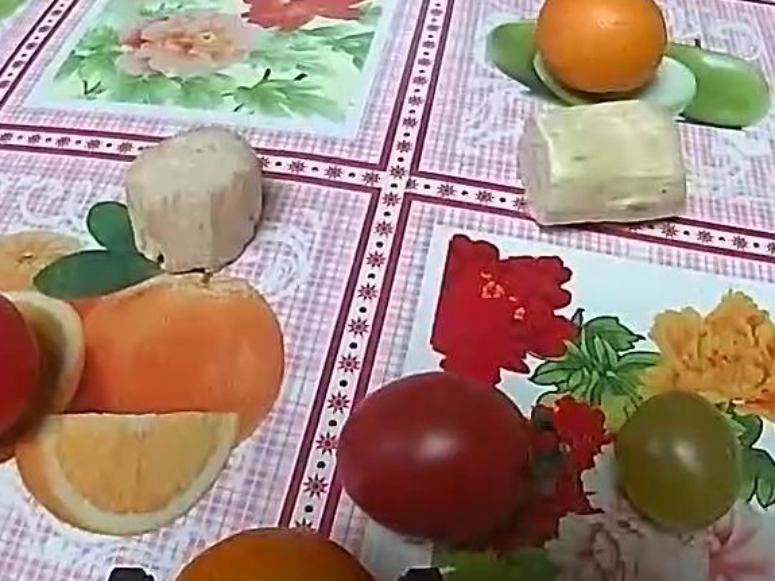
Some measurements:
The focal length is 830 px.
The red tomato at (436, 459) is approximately 3.3 cm in width.
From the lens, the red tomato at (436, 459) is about 13.1 cm away.
